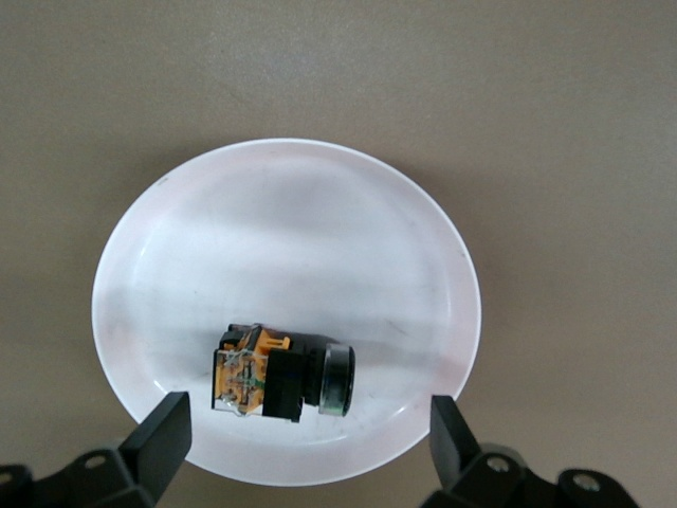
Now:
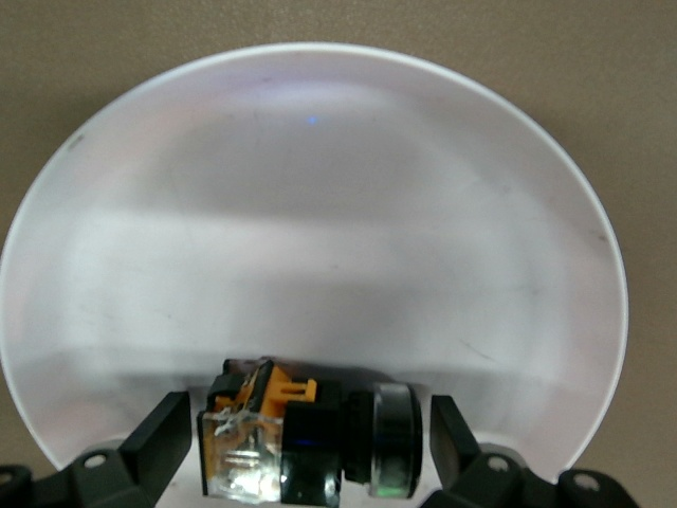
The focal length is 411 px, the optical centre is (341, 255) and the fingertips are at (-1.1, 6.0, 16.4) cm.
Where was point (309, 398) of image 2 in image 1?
[284, 347]
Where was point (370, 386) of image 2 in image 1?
[324, 345]
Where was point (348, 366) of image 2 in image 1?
[311, 333]
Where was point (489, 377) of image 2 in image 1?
[402, 344]
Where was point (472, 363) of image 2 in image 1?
[391, 334]
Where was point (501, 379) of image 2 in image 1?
[411, 346]
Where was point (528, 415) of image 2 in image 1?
[426, 370]
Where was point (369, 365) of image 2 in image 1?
[325, 333]
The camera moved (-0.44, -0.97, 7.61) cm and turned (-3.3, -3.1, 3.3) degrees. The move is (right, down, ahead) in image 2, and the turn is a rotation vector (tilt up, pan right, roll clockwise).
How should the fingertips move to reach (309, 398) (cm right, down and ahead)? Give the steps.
Same point in image 1: (284, 347)
Lens distortion: small
Without the rotation = (284, 347) rotated by (3.3, 3.1, -3.3) degrees = (312, 324)
Shift in y = 324 - 398 = -74 px
Pixels from centre = 324 - 255 = 69 px
Depth = (focal length * move down - pixels from centre * move ahead) / shift = (411 * (-0.97) - 69 * 7.61) / (-74) = (-398.67 - 525.09) / (-74) = -923.76 / (-74) = 12.5 cm
Right of the camera = (x - centre x) * depth / focal length = (309 - 341) * 12.5 / 411 = -1.0 cm
Down from the camera = (y - centre y) * depth / focal length = (398 - 255) * 12.5 / 411 = 4.3 cm
Offset = (right, down, depth) - fingertips = (-1.0, 4.3, 12.5) - (-1.1, 6.0, 16.4) = (0.1, -1.7, -3.9) cm
Between the fingers? no
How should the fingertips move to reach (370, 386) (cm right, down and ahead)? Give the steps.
Same point in image 1: (324, 345)
Lens distortion: small
Without the rotation = (324, 345) rotated by (3.3, 3.1, -3.3) degrees = (351, 321)
Shift in y = 321 - 386 = -65 px
Pixels from centre = 321 - 255 = 66 px
Depth = (focal length * move down - pixels from centre * move ahead) / shift = (411 * (-0.97) - 66 * 7.61) / (-65) = (-398.67 - 502.26) / (-65) = -900.93 / (-65) = 13.9 cm
Right of the camera = (x - centre x) * depth / focal length = (370 - 341) * 13.9 / 411 = 1.0 cm
Down from the camera = (y - centre y) * depth / focal length = (386 - 255) * 13.9 / 411 = 4.4 cm
Offset = (right, down, depth) - fingertips = (1.0, 4.4, 13.9) - (-1.1, 6.0, 16.4) = (2.1, -1.6, -2.5) cm
Between the fingers? maybe
